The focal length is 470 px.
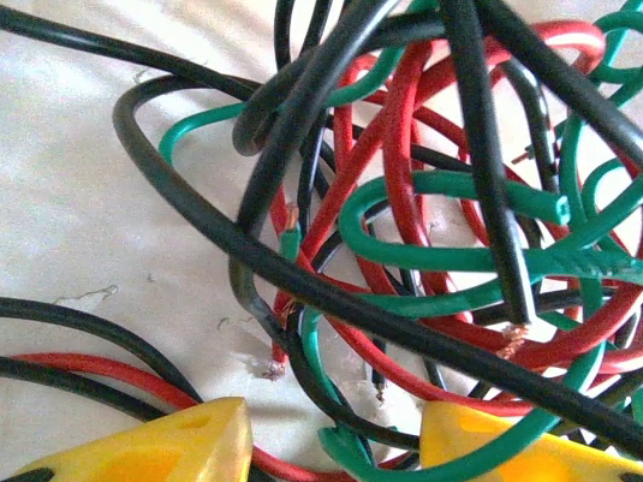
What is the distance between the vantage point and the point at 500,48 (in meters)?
0.061

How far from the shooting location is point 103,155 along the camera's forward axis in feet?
0.319

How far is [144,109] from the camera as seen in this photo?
0.102 metres

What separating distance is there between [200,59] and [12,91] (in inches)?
1.50

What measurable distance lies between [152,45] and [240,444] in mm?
85

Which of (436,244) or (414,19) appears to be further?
(436,244)

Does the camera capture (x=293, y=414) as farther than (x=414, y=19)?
Yes

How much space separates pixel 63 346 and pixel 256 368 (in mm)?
39

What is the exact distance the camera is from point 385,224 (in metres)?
0.120

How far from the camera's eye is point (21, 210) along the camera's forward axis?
90mm

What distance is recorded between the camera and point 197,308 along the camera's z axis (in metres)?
0.101

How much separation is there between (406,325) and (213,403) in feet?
0.160

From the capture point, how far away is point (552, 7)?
0.162 meters

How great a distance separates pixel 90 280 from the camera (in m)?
0.093

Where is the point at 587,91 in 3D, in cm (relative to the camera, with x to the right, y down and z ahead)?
(3.2, -1.8, 5.5)

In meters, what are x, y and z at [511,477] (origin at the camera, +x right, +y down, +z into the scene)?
(0.029, 0.036, 0.070)

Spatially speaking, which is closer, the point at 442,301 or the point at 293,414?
the point at 442,301
